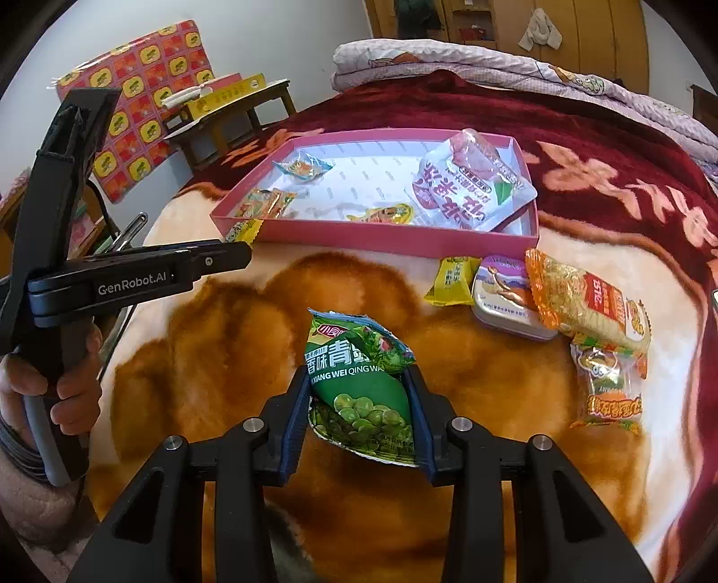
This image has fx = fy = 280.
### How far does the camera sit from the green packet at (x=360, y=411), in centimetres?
Approximately 9cm.

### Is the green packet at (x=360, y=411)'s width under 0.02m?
No.

